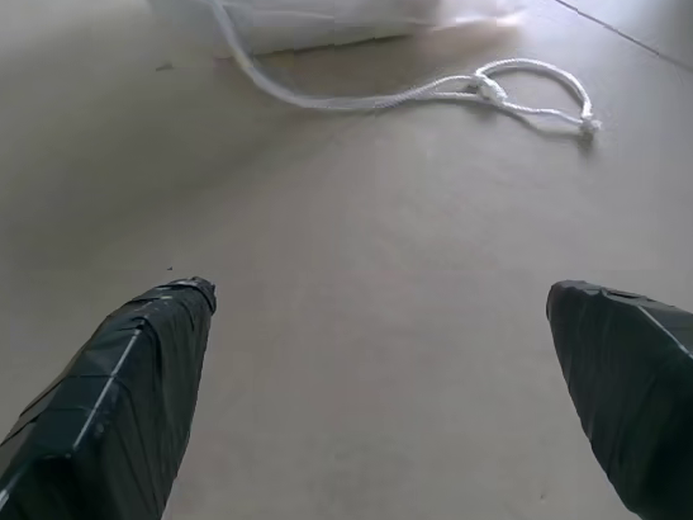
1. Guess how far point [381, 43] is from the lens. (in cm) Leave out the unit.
25.4
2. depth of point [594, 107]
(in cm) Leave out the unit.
22.7
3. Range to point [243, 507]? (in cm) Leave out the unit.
12.5
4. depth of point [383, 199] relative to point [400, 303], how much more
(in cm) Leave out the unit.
2.7
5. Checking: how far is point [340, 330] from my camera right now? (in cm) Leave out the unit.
16.1
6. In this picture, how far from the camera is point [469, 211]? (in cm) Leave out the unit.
18.9
